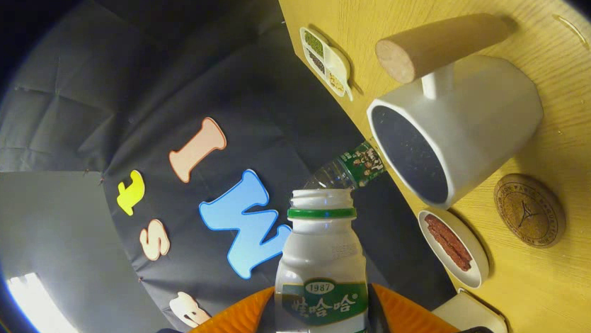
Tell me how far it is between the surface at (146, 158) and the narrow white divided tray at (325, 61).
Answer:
About 92.9cm
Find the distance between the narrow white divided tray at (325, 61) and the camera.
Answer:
About 41.3cm
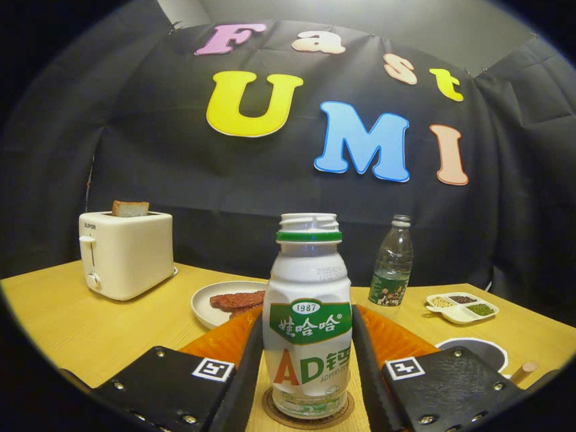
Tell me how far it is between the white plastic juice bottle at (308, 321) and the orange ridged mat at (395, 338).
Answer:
About 4.6cm
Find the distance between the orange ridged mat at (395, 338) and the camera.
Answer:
About 8.5cm
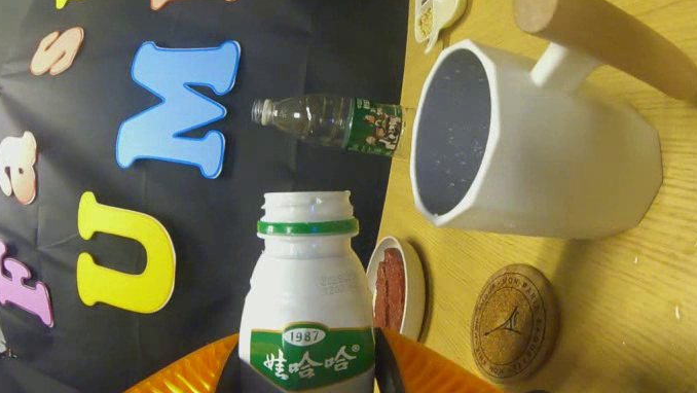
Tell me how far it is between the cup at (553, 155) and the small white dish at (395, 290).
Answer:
About 29.0cm
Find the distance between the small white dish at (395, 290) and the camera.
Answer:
About 35.2cm
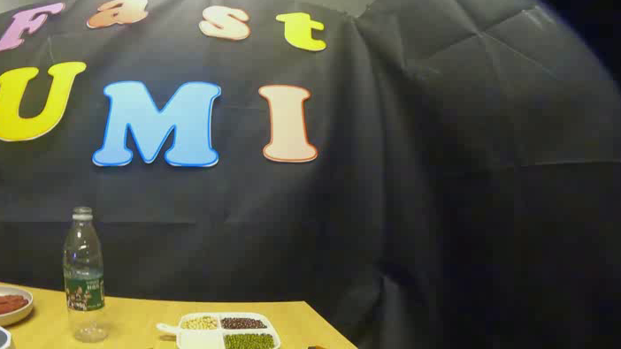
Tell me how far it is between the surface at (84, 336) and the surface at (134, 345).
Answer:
About 8.1cm
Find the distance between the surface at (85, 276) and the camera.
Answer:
About 28.0cm
